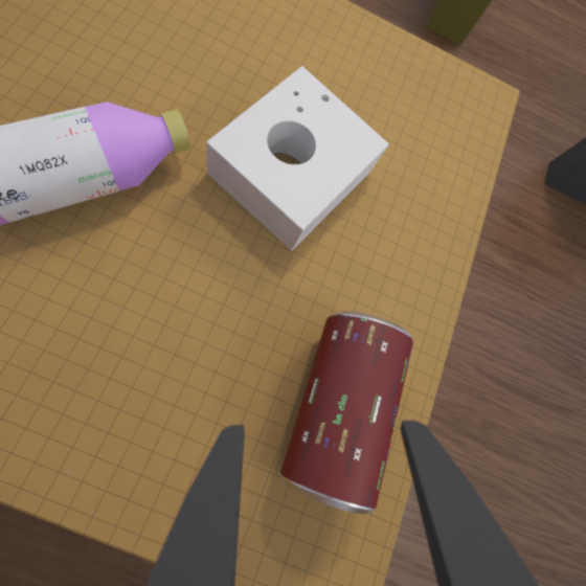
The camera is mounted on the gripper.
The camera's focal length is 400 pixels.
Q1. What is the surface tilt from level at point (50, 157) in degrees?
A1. 28°.

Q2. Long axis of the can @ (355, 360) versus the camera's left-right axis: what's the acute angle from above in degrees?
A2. 72°.

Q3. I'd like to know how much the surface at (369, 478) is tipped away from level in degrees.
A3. 28°.

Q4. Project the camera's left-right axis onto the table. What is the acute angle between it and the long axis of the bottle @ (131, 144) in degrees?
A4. 25°.

